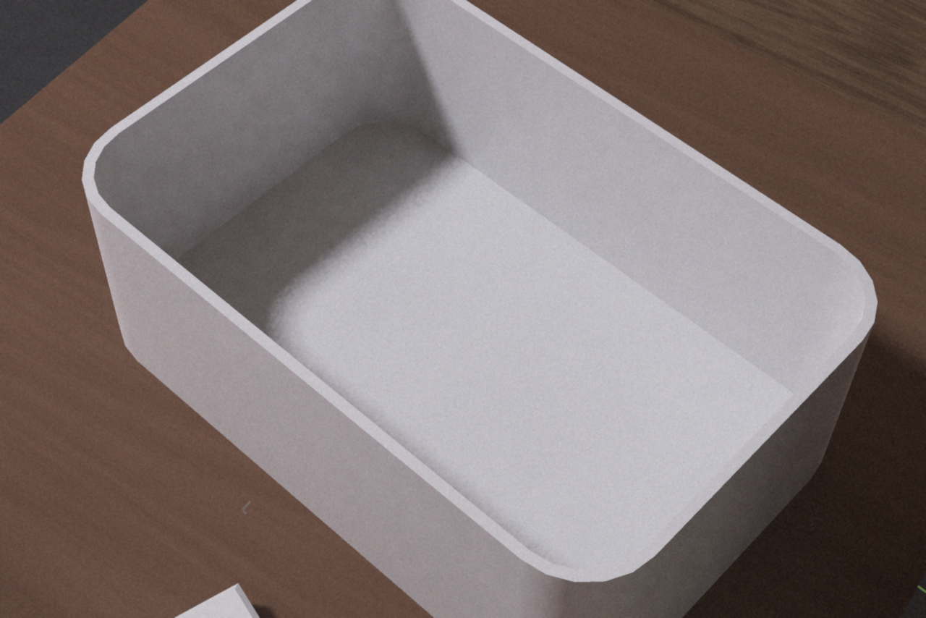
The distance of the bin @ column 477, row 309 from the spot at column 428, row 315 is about 1.6 centimeters.
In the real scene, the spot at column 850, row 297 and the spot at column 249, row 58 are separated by 19.9 centimeters, point to point.
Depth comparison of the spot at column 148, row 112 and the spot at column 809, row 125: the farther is the spot at column 809, row 125.
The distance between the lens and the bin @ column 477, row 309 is 53.5 centimeters.
